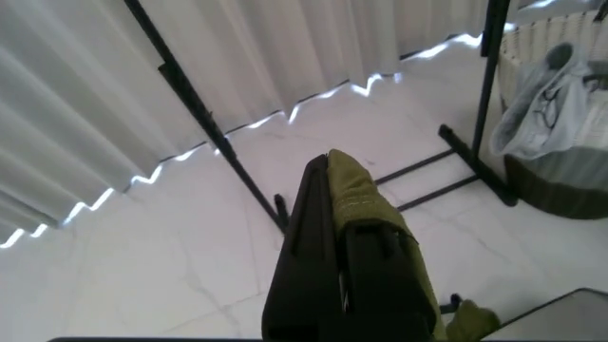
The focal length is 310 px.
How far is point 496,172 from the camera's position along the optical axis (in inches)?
41.49

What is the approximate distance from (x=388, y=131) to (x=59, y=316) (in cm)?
155.2

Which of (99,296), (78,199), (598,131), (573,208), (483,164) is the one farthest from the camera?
(78,199)

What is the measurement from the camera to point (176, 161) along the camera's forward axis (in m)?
1.642

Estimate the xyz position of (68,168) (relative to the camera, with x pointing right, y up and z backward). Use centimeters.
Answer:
(-108.6, 1.3, -141.2)

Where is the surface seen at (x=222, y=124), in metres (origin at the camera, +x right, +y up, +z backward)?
(-0.410, 0.240, -1.582)

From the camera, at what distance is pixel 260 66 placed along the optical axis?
4.525 ft

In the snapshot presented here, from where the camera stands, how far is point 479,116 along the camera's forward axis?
0.944 metres

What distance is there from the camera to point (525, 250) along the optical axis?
88.4cm

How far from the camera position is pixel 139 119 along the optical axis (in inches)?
55.83

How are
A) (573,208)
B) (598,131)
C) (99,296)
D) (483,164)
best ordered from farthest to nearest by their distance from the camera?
(99,296)
(483,164)
(573,208)
(598,131)

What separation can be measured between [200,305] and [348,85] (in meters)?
1.213

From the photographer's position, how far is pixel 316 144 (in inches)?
55.44

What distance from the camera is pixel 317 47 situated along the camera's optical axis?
1414 millimetres

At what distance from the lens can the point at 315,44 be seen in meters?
1.405

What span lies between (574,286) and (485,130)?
0.540 meters

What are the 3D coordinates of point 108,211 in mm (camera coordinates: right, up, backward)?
(-982, -202, -1544)

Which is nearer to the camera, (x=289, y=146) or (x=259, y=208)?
(x=259, y=208)

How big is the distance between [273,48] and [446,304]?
1181mm

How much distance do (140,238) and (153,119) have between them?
551 millimetres

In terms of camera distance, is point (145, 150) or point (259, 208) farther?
point (145, 150)

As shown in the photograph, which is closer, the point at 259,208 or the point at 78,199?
the point at 259,208

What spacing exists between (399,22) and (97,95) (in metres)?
1.373
